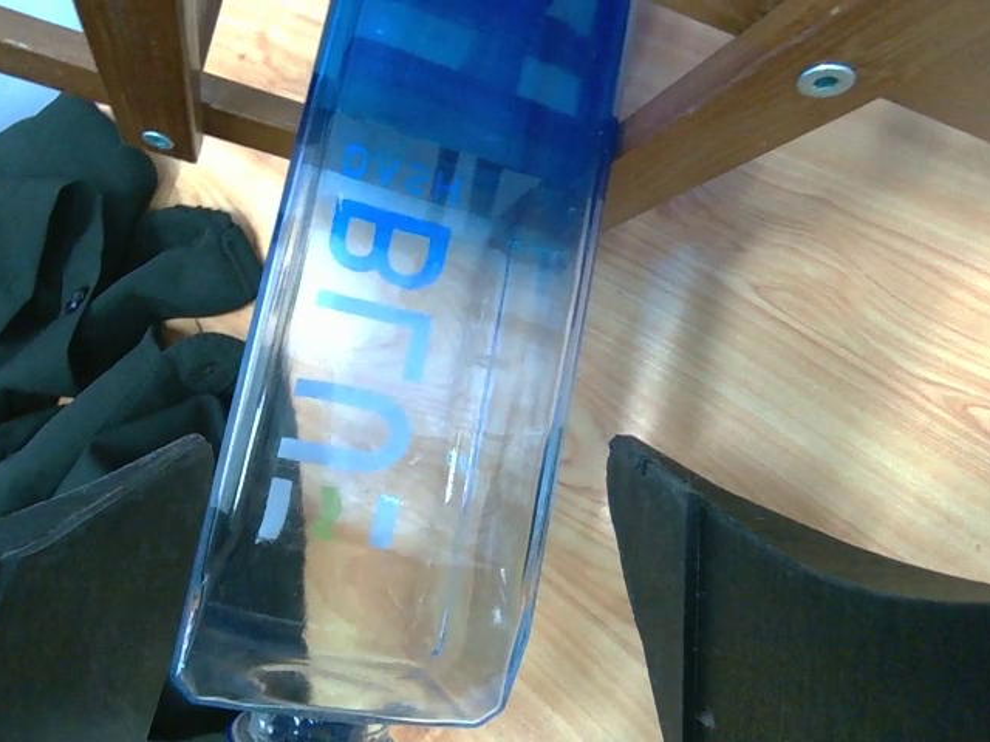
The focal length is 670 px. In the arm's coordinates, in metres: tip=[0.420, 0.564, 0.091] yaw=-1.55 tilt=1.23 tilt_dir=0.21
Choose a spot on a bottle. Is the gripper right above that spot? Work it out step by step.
Bottle: at (358, 619)
Where the gripper would land: (409, 454)
Offset right in the picture ≈ -0.003 m
Offset up in the picture ≈ -0.034 m
Picture right, in the arm's axes = (cos(yaw), sin(yaw)) = (cos(-1.55), sin(-1.55)) = (0.021, -1.000)
Picture up, in the arm's axes = (-sin(yaw), cos(yaw)) = (1.000, 0.021)
Move = offset right × picture right + offset up × picture up = -0.003 × (0.021, -1.000) + (-0.034) × (1.000, 0.021) = (-0.034, 0.002) m
Target = tip + move = (0.420, 0.564) + (-0.034, 0.002) = (0.386, 0.566) m
Distance to move = √((-0.034)² + 0.002²) = 0.034 m
Lined up (within 0.02 m)? 0.034 ≥ 0.02, so no
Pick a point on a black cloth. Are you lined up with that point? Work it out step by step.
Black cloth: at (20, 294)
Where the gripper would land: (409, 454)
Offset right in the picture ≈ -0.203 m
Offset up in the picture ≈ 0.088 m
Picture right, in the arm's axes = (cos(yaw), sin(yaw)) = (cos(-1.55), sin(-1.55)) = (0.021, -1.000)
Picture up, in the arm's axes = (-sin(yaw), cos(yaw)) = (1.000, 0.021)
Move = offset right × picture right + offset up × picture up = -0.203 × (0.021, -1.000) + 0.088 × (1.000, 0.021) = (0.084, 0.205) m
Target = tip + move = (0.420, 0.564) + (0.084, 0.205) = (0.504, 0.769) m
Distance to move = √(0.084² + 0.205²) = 0.222 m
Lined up (within 0.02 m)? 0.222 ≥ 0.02, so no
